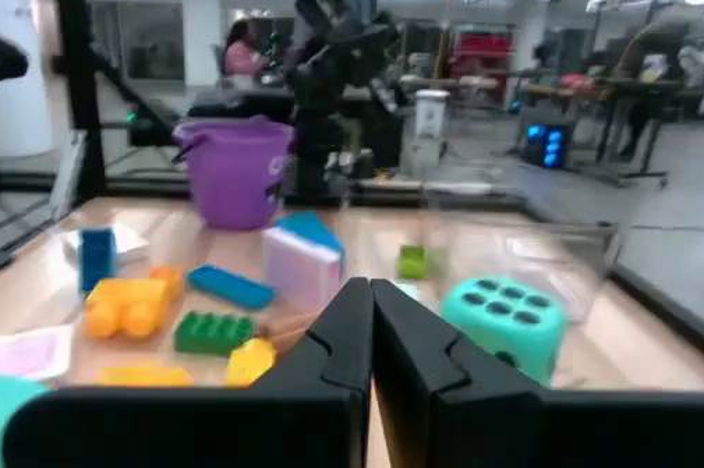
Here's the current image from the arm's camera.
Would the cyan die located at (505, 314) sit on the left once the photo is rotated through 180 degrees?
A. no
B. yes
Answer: B
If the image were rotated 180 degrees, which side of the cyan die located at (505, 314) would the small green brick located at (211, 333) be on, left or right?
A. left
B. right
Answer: B
